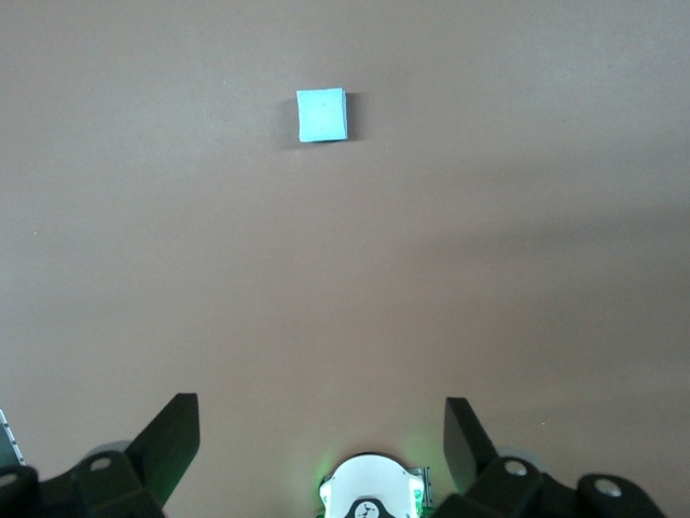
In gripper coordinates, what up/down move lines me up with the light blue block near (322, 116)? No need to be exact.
up 22 centimetres

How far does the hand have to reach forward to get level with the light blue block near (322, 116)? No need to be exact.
38 centimetres

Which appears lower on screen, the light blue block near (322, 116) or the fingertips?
the fingertips

